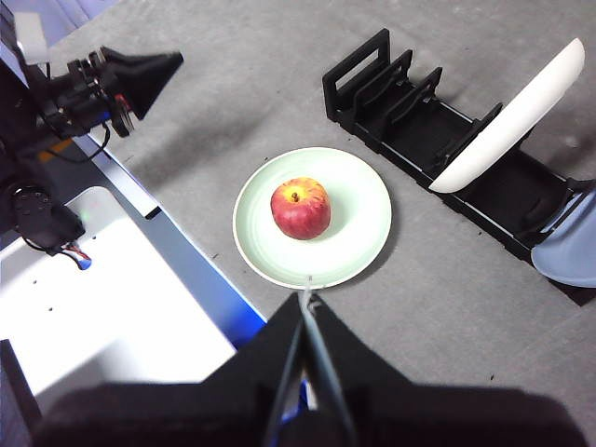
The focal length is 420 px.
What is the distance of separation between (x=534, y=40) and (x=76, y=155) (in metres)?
0.715

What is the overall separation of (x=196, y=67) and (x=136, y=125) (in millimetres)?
139

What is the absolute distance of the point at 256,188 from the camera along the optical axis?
1.825 ft

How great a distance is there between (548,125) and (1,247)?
76.3 cm

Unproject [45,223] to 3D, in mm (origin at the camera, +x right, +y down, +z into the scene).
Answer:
(-312, 2, 505)

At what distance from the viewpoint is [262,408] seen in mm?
65

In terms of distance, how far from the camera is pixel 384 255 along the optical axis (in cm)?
51.4

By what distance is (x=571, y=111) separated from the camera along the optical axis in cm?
56.8

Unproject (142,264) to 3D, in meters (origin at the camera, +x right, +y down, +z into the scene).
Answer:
(-0.213, 0.055, 0.549)

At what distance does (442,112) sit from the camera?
0.581 m

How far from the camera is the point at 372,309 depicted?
48.6 cm

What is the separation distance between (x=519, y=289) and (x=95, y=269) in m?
0.520

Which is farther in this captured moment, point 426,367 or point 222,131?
point 222,131

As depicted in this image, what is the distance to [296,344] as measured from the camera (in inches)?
4.11

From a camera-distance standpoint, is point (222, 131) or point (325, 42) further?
point (325, 42)

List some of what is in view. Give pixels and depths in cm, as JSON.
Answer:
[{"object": "green plate", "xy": [358, 228], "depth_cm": 52.7}, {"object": "apple", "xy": [300, 208], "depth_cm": 47.7}]

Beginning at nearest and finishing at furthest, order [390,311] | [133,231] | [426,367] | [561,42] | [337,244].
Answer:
[426,367], [390,311], [337,244], [133,231], [561,42]

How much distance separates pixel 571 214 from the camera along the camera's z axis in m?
0.483
